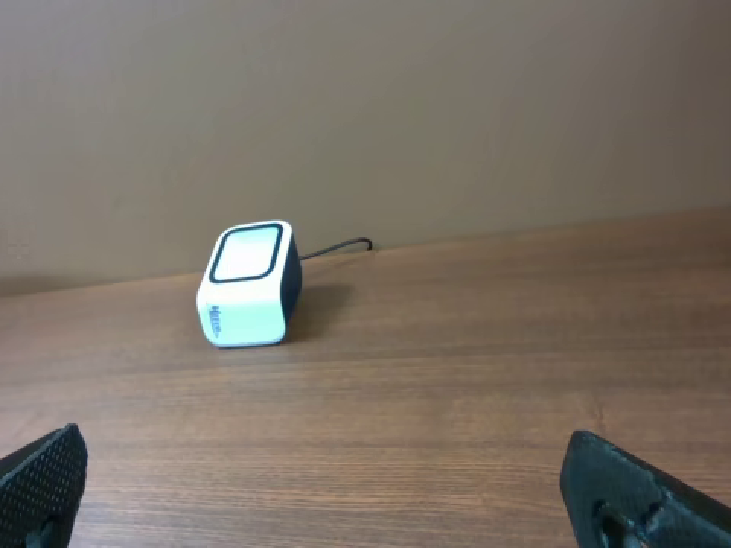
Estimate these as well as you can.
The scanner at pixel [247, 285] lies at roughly 47 centimeters from the camera.
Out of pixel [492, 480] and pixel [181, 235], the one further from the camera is pixel [181, 235].
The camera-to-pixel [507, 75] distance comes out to 52 centimeters.
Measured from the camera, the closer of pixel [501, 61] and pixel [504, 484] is pixel [504, 484].
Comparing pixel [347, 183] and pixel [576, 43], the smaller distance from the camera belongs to pixel [576, 43].
